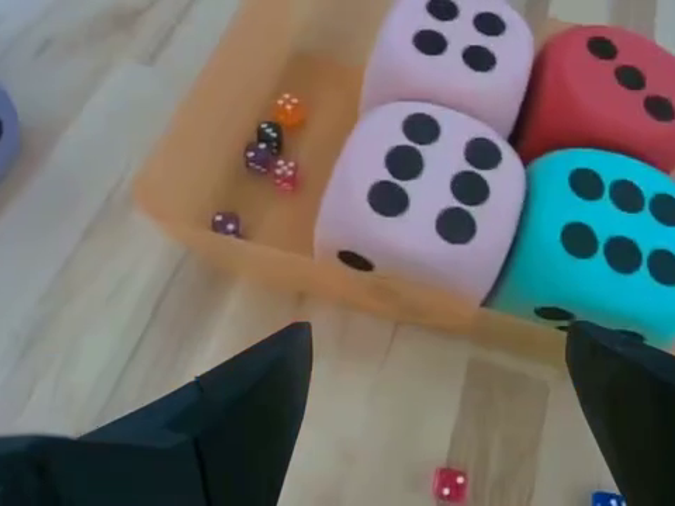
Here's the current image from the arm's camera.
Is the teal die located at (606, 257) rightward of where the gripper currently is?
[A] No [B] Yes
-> B
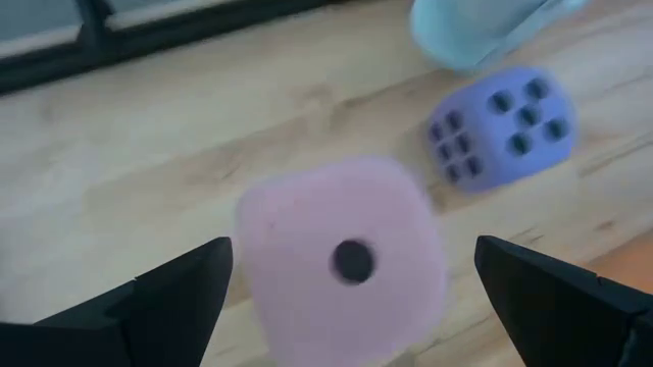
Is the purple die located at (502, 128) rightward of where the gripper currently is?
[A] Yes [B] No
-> A
